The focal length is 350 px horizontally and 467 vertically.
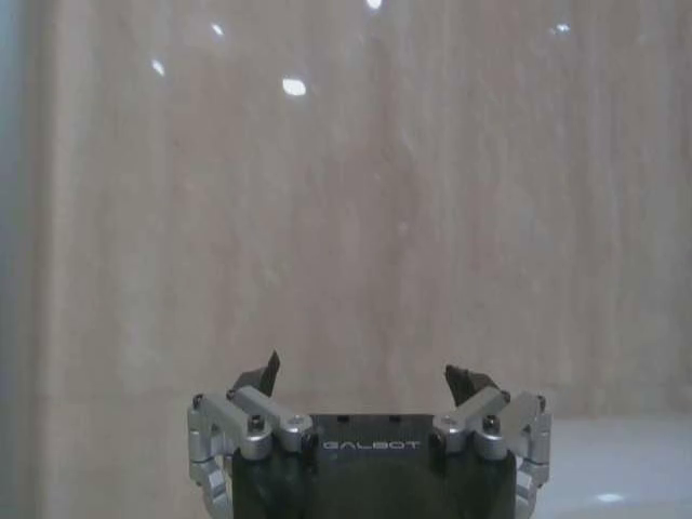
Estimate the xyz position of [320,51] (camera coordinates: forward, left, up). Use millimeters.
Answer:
(378, 30, 174)

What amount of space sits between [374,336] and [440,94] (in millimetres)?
217

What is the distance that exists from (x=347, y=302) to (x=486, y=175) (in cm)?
19.1

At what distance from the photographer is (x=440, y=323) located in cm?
36.9

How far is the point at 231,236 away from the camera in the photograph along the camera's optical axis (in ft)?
1.137

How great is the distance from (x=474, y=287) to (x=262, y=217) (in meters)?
0.231

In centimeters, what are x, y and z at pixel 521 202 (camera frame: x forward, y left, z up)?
(39.7, -19.8, 5.4)

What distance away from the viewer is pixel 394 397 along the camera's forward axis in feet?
1.173

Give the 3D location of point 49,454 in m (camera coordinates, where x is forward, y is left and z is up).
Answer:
(0.307, 0.263, -0.125)

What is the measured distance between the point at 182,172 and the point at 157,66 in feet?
0.286

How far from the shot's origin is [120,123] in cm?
34.2

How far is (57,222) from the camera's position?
326 millimetres

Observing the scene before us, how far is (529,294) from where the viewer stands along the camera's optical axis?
0.388m

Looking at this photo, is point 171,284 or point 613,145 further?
point 613,145

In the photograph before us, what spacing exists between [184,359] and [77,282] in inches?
4.38

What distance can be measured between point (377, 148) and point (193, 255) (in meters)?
0.205

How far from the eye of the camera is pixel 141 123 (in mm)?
345

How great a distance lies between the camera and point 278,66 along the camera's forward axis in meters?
0.370

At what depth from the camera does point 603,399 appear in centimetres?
39.0

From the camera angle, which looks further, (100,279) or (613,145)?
(613,145)
